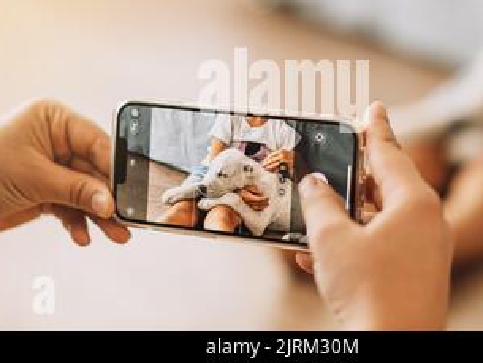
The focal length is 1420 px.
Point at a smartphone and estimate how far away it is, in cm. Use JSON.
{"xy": [228, 168], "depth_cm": 83.7}
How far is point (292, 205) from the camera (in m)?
0.832
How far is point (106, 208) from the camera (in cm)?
86.5
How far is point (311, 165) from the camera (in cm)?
83.2
